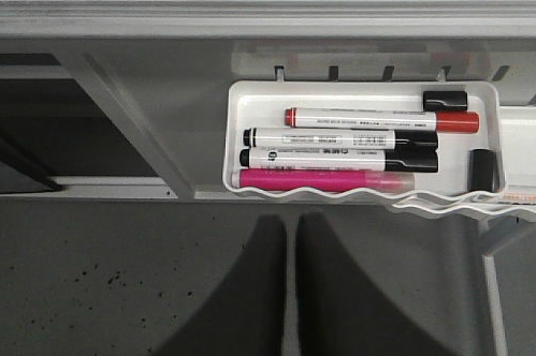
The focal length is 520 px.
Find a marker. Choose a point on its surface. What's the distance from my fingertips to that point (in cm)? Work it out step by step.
Where the fingertips would meet: pixel (297, 250), depth ≈ 11.7 cm
Marker: pixel (298, 118), depth ≈ 39.7 cm
Ahead = object depth − fingertip depth = 39.7 − 11.7 = 28.0 cm
Right of the fingertips ≈ 0.2 cm
Down from the fingertips ≈ -2.4 cm
Straight-line distance = √(ahead² + right² + down²) = √(28.0² + 0.2² + (-2.4)²) = 28.1 cm
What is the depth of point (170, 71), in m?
0.389
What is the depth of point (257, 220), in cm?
106.3
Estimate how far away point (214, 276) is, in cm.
101.7
